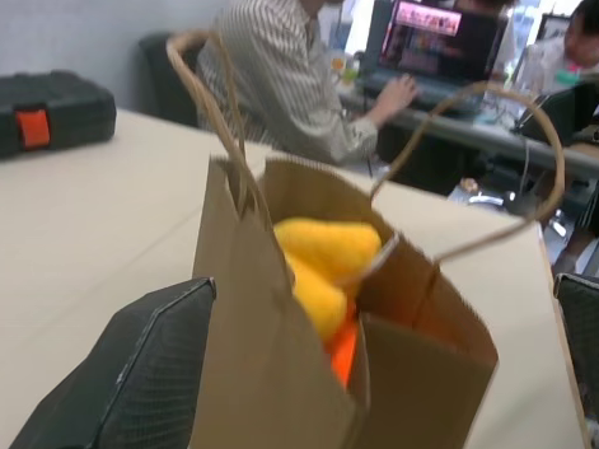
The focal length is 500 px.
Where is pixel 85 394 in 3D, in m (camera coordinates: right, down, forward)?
(-0.026, 0.021, 0.061)

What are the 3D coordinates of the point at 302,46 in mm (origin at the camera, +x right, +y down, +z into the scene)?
(6, -360, 1036)

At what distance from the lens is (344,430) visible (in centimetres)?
13.8

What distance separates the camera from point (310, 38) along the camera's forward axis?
1.095 meters

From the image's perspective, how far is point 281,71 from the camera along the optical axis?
1039 millimetres

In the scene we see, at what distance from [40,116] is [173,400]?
735 millimetres

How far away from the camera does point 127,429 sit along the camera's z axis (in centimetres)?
6.1

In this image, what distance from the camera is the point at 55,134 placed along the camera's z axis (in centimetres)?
73.0

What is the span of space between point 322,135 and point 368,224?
77.8 cm

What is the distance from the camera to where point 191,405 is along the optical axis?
8.3 centimetres

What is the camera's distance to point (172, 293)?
0.288ft

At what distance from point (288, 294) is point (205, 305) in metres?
0.077

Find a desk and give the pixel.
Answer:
(509, 141)

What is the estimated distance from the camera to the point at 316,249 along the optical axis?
0.273 m
